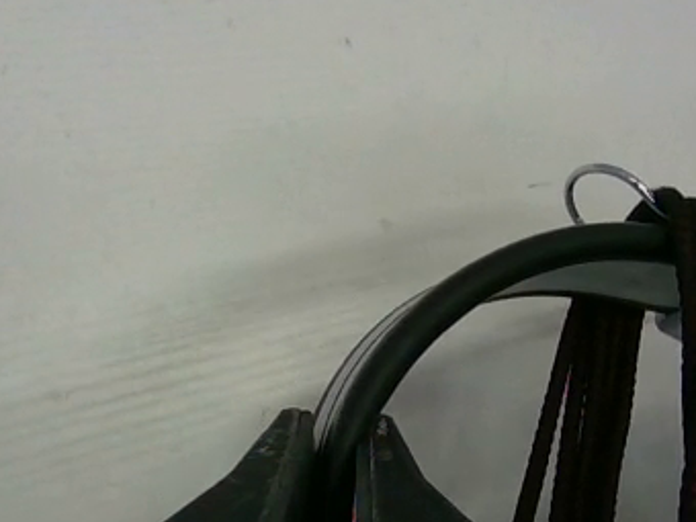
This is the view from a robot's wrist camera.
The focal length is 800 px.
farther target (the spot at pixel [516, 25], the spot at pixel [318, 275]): The spot at pixel [516, 25]
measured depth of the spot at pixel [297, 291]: 24 centimeters
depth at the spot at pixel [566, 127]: 30 centimeters
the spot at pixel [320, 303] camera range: 24 centimeters
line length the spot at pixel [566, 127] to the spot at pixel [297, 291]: 12 centimeters
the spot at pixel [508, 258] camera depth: 14 centimeters
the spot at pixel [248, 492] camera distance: 10 centimeters
